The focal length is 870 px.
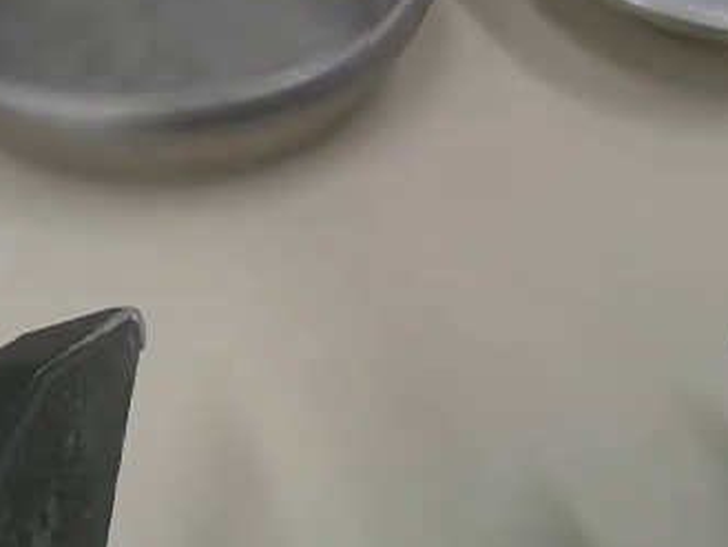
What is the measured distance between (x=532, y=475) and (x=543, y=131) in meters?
0.072

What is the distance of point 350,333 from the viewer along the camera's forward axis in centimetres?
15.0

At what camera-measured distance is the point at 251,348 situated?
0.147 metres

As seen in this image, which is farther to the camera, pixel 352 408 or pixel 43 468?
pixel 352 408

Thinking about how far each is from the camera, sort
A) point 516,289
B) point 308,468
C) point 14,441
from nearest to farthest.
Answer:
point 14,441 → point 308,468 → point 516,289

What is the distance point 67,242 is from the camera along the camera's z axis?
0.155 meters

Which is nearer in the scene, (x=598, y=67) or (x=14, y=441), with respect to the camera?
(x=14, y=441)

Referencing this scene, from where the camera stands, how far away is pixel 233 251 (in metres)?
0.157

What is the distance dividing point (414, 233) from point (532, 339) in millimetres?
29

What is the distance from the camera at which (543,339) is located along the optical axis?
0.496 feet

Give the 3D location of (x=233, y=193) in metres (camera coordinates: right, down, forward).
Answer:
(-0.024, -0.015, 0.164)

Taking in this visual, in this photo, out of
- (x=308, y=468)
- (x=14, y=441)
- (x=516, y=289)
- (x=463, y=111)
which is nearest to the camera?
(x=14, y=441)

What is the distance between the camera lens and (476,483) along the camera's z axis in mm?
137

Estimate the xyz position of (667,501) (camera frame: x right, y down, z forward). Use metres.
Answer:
(0.047, 0.036, 0.136)

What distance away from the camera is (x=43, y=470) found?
7.3cm

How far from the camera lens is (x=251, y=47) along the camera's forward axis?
0.184 metres

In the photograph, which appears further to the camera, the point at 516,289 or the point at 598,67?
the point at 598,67

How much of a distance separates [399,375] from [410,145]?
0.050m

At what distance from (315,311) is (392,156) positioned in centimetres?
3.8

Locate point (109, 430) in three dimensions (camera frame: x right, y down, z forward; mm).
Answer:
(-27, 17, 93)

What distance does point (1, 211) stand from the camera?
0.157 meters

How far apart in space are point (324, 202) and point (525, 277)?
0.130ft
